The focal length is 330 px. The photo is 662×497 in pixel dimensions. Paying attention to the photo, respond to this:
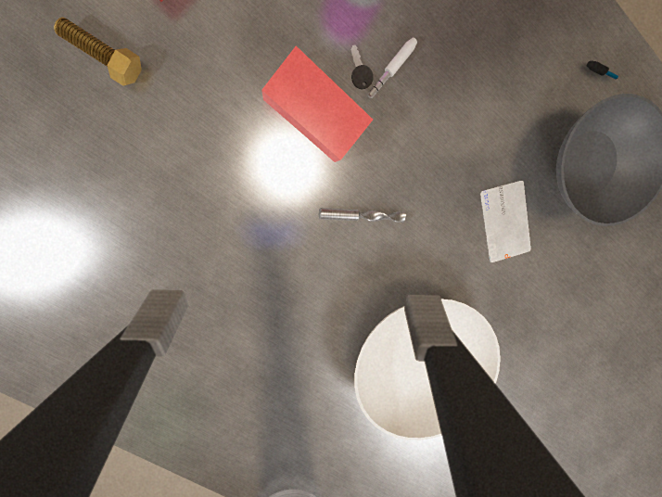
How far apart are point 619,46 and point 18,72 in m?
0.599

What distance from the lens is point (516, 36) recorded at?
343mm

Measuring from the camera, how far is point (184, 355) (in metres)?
0.351

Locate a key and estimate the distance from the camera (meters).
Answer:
(361,71), 0.322 meters

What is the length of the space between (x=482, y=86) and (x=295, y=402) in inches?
16.05

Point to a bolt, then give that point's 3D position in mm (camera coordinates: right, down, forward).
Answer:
[115, 60], at (-178, -155, 269)

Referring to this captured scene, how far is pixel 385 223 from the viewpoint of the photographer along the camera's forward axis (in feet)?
1.177

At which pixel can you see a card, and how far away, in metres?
[505,221], 0.380 metres

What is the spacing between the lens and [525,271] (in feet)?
1.307

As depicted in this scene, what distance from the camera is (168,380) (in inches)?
13.90

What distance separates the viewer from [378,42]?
0.322 m

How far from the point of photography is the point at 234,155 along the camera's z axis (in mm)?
321

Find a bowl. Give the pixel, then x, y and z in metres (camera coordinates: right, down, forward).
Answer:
(404, 378), at (0.089, 0.157, 0.395)

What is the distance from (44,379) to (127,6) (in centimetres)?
36.6

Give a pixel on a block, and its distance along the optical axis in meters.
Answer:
(315, 106), 0.292 meters

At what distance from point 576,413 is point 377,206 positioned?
411 millimetres

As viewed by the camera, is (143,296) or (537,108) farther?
(537,108)

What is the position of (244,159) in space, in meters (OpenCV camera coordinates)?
(-0.086, -0.088, 0.323)

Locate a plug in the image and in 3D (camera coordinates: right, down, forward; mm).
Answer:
(394, 65), at (62, -178, 319)

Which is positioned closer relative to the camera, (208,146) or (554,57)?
(208,146)

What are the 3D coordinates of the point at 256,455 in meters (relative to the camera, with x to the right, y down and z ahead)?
(-0.089, 0.245, 0.387)

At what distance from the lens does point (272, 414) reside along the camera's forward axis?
380mm

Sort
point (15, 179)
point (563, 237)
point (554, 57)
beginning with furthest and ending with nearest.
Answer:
point (563, 237) → point (554, 57) → point (15, 179)
